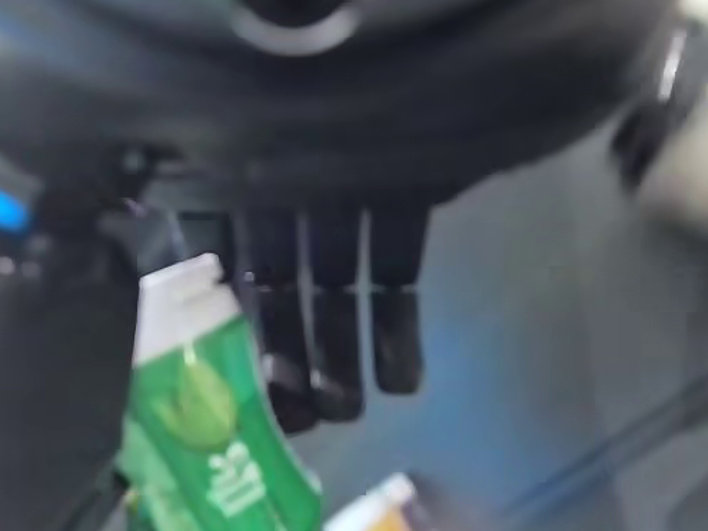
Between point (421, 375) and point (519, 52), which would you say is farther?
point (421, 375)

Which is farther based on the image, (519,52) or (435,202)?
(435,202)

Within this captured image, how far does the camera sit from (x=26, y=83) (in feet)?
0.146

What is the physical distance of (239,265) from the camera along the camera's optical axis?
10.7cm

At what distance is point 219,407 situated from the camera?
0.082 meters

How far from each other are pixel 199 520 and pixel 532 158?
89 mm

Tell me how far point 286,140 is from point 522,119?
3.0 cm

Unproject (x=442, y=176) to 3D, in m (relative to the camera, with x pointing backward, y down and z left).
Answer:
(-0.065, -0.013, -0.013)

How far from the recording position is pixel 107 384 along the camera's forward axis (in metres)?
0.057

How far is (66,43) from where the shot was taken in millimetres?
43

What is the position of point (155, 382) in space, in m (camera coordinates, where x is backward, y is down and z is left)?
(-0.075, 0.022, 0.037)

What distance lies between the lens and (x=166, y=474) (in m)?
0.079

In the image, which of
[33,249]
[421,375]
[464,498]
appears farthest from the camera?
[464,498]

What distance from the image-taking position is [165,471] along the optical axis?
7.9cm

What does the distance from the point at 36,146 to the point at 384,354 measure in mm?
84

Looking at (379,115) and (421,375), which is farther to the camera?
(421,375)

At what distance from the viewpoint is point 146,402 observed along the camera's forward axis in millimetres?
75

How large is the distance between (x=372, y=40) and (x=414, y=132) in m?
0.012

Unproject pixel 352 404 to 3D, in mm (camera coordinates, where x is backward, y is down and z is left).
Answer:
(-109, 36, 0)

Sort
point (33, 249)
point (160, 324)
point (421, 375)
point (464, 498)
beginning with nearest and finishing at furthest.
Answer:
point (33, 249) → point (160, 324) → point (421, 375) → point (464, 498)

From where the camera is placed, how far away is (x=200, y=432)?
0.264 ft

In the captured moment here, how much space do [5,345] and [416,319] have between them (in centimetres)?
8.8

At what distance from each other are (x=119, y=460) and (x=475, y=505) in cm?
28.7
